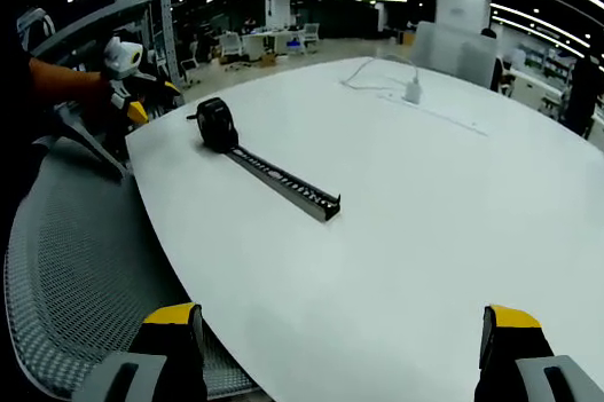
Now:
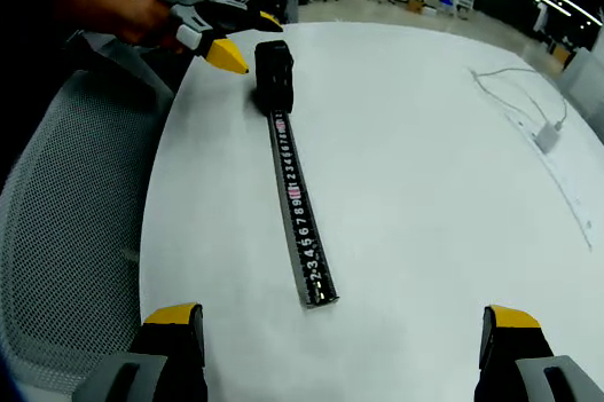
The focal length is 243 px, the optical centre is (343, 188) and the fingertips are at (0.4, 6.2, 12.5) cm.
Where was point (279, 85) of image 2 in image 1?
[226, 126]
